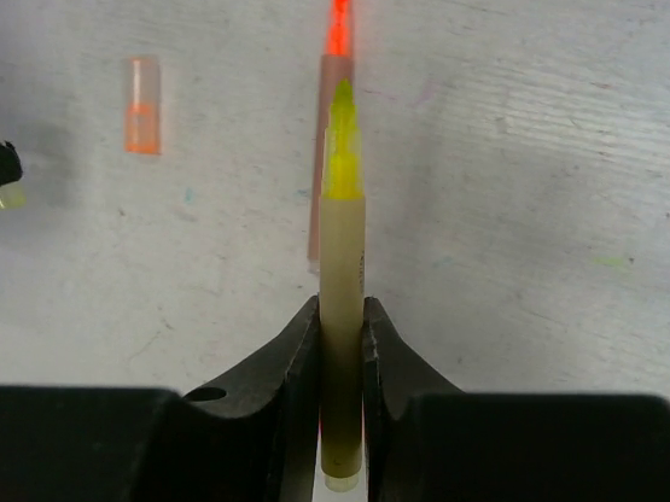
How much length does the orange cap at <143, 69> have? Report lengths in millimetres. Just the number.
42
What is the distance between the camera and the orange cap at <143, 69>? Report lengths in millimetres. Just the number.
203
Camera distance of the yellow highlighter? Report lengths in millimetres. Just the number.
107
what's the real distance the yellow highlighter at <342, 202> to the orange cap at <143, 69>
Report lengths in millimetres. Just the number.
149
